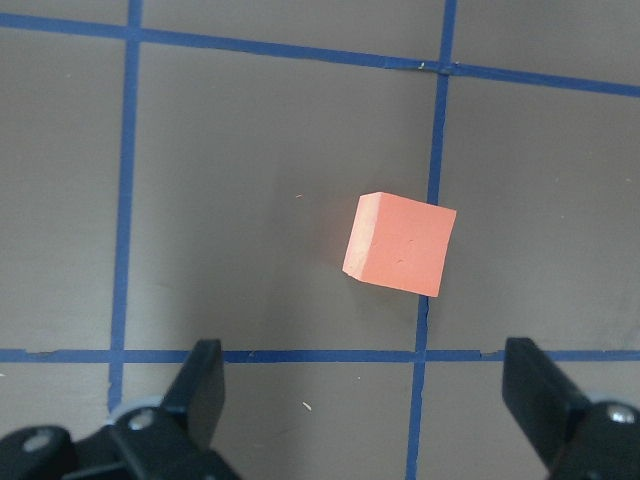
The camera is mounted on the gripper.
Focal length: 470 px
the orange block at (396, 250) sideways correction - 0.03m to the right
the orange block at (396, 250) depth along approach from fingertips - 0.16m
